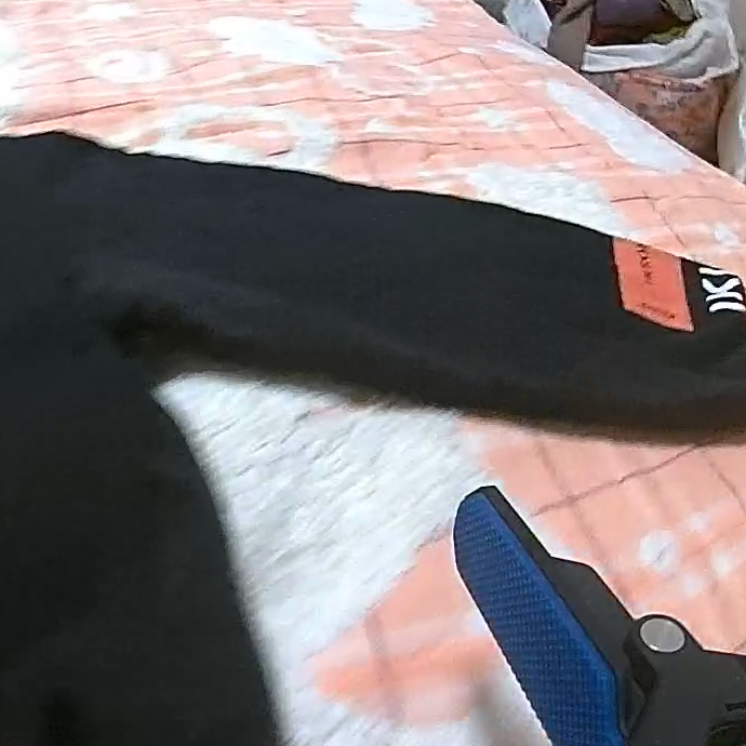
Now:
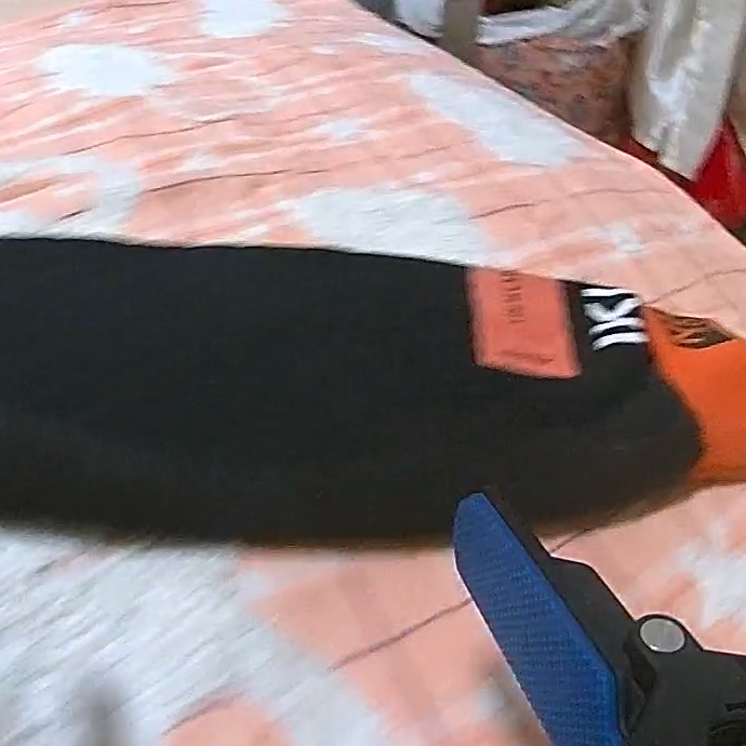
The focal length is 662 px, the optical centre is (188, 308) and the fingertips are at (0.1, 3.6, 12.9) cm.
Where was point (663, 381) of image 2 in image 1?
out of view
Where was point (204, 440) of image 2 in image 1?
[429, 328]
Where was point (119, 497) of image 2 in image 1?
[365, 366]
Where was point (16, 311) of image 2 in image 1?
[250, 219]
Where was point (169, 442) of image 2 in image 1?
[403, 326]
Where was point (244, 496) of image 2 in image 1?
[457, 377]
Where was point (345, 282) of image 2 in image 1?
[518, 233]
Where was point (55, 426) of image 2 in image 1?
[308, 305]
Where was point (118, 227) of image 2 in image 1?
[322, 167]
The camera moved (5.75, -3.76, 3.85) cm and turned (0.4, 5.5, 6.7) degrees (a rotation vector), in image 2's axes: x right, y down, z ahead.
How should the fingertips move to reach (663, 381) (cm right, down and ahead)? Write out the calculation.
In image 1: out of view, so can't triangulate
Estimated depth: about 19.1 cm
Right of the camera: about 17.0 cm
Down from the camera: about 2.6 cm
Offset = (right, down, depth) - fingertips = (17.0, 2.6, 19.1) - (0.1, 3.6, 12.9) = (16.9, -1.0, 6.2) cm
If I closed now, would that point be between the fingertips? no
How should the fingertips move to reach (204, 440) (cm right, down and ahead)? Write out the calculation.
In image 1: (429, 328)
Lens distortion: too large to triangulate
Estimated depth: about 18.7 cm
Right of the camera = (x - centre x) * depth / focal length = (204 - 188) * 18.7 / 662 = 0.5 cm
Down from the camera = (y - centre y) * depth / focal length = (440 - 308) * 18.7 / 662 = 3.7 cm
Offset = (right, down, depth) - fingertips = (0.5, 3.7, 18.7) - (0.1, 3.6, 12.9) = (0.4, 0.1, 5.8) cm
If I closed now, would that point be between the fingertips? no
